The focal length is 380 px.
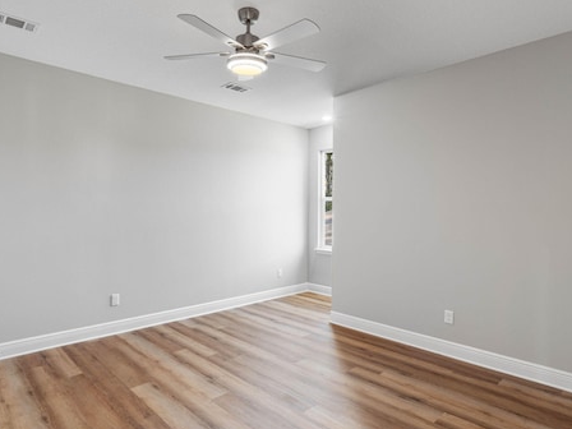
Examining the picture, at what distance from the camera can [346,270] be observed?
460 centimetres

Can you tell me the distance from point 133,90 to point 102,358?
2.92 meters

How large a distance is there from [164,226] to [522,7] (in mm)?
4066

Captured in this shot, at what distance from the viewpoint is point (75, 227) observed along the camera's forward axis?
154 inches

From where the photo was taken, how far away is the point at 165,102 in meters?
4.63

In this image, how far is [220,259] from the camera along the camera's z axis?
5273 mm

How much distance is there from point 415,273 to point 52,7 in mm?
3897

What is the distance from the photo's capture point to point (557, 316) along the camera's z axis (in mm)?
3098

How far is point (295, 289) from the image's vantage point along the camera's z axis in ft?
20.9

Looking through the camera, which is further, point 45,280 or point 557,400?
point 45,280

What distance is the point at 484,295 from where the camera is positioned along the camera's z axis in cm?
349

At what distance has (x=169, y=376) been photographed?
125 inches

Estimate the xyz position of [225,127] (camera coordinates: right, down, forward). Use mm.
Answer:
(-866, -1237, 5293)

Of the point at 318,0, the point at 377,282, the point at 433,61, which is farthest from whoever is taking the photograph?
the point at 377,282

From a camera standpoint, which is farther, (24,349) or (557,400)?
(24,349)

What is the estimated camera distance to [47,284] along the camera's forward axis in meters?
3.72

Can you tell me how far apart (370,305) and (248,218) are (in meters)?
2.22

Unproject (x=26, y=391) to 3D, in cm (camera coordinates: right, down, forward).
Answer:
(-199, 135, 283)

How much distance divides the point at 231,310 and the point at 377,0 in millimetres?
4092

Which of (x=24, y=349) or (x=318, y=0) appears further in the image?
(x=24, y=349)

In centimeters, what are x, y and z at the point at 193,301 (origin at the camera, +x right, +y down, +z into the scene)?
(-123, 115, 496)

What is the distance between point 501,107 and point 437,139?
1.97 ft

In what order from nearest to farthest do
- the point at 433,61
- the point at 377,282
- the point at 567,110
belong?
the point at 567,110 → the point at 433,61 → the point at 377,282
